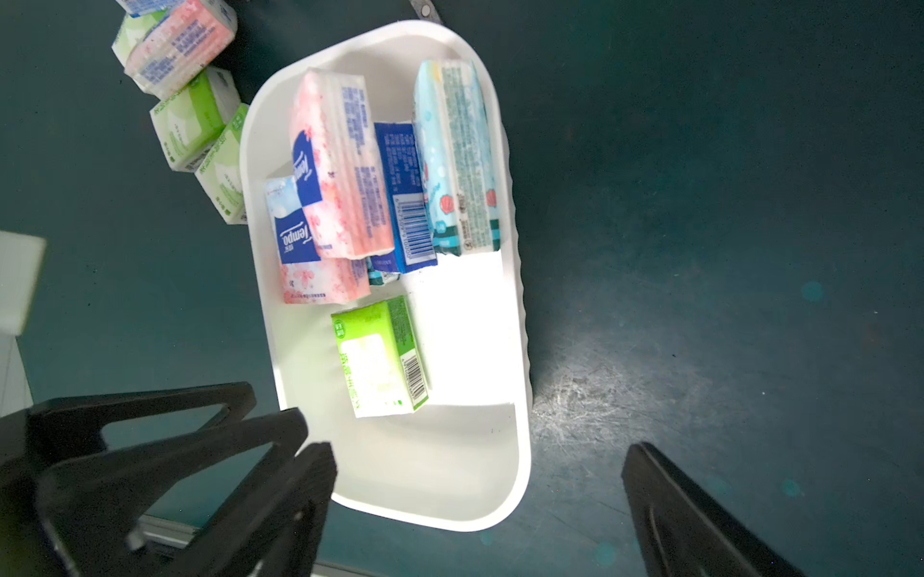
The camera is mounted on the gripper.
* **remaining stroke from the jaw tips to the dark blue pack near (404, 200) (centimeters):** 12
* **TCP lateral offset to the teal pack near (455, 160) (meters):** 0.01 left
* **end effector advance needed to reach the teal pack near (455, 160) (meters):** 0.08
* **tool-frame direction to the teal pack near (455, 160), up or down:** up
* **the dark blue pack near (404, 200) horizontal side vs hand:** left
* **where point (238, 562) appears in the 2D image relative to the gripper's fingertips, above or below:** below
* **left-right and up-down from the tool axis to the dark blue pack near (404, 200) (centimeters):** 4 left, then 5 up
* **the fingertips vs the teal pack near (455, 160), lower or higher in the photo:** lower
